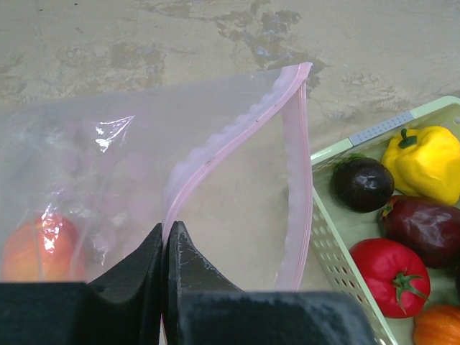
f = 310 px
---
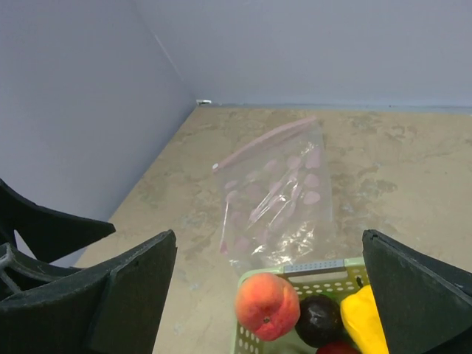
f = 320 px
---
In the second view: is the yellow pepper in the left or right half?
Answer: right
